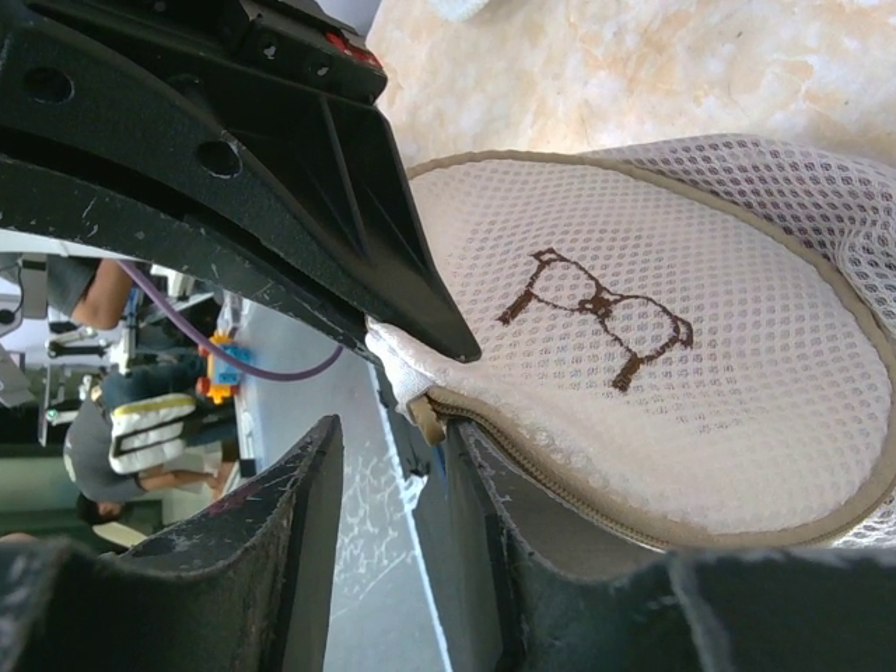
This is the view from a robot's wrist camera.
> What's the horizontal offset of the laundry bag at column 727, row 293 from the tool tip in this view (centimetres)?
From here, 10.1 cm to the right.
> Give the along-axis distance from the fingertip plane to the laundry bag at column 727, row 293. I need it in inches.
2.0 in in the pointing direction.
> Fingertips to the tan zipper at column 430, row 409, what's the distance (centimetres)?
About 1.2 cm from the tan zipper at column 430, row 409.
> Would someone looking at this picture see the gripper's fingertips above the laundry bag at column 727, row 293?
No.
